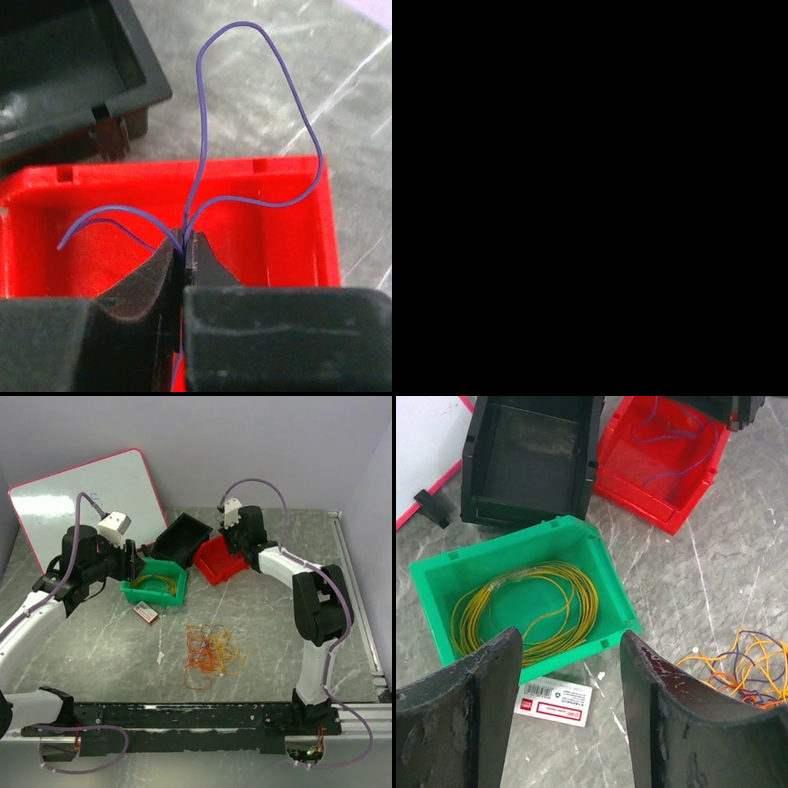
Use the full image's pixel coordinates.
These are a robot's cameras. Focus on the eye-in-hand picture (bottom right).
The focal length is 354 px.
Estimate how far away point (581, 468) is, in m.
0.36
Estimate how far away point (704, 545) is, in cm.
43.1
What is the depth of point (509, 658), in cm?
12.2
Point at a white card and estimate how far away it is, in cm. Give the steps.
Pixel: (553, 699)
Edge pixels: (549, 719), (557, 680)
Span in pixels = √((557 − 549)² + (719 − 680)²) = 40 px
Physical span ≈ 3.7 cm
Distance = focal length × physical span / span in pixels = 354 × 3.7 / 40 = 32.7 cm
